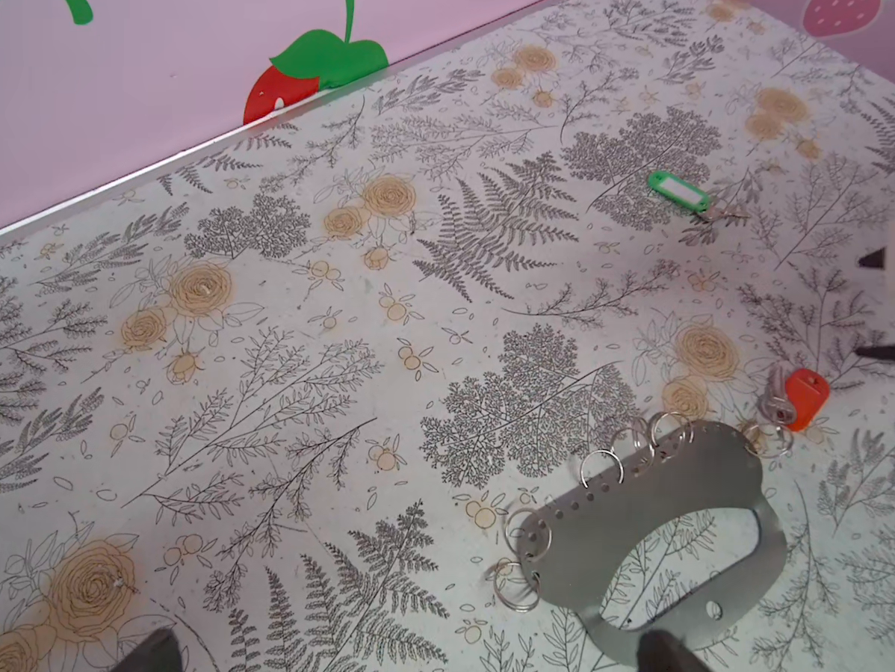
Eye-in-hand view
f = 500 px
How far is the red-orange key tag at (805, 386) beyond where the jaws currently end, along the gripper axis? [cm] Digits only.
20.4
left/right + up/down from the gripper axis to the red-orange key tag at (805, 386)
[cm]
24.3 right / 5.8 down
